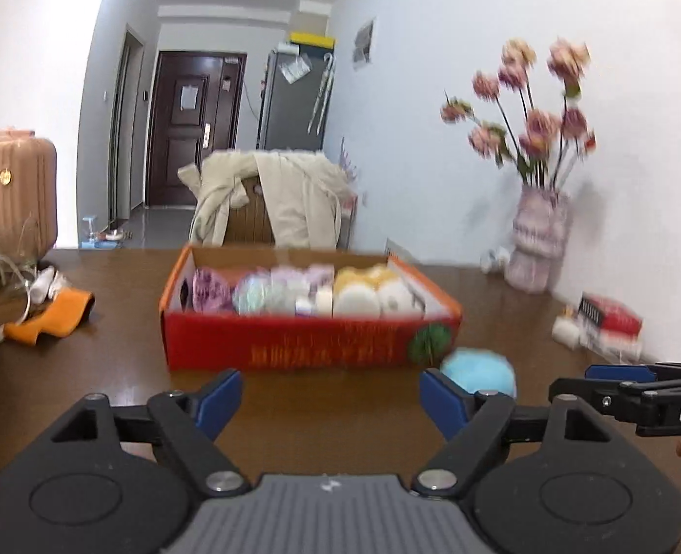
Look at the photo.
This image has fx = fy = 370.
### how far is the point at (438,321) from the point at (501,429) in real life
0.31 m.

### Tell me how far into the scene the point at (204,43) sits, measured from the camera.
3.57 m.

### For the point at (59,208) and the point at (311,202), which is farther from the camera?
The point at (59,208).

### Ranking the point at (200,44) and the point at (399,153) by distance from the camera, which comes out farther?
The point at (200,44).

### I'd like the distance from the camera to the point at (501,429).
0.08 m.

